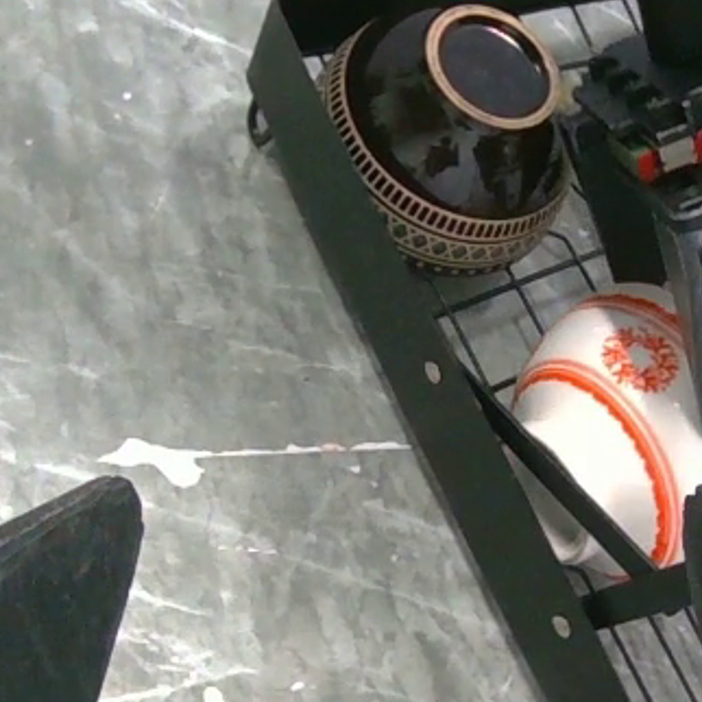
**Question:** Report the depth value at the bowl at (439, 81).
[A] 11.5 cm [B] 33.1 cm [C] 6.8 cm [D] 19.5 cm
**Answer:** [B]

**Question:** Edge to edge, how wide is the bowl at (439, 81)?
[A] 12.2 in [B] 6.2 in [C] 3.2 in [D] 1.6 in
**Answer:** [C]

